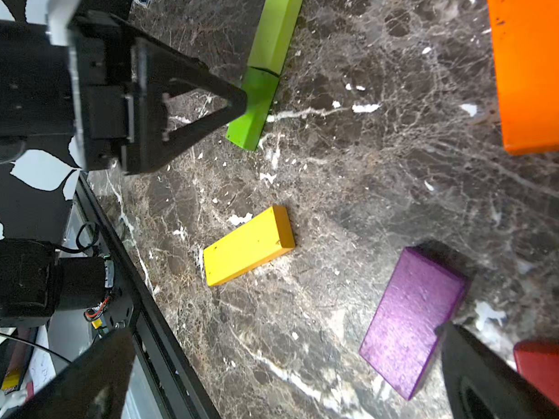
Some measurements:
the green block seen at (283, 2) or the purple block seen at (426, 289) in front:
the purple block
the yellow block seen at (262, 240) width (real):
3.2 centimeters
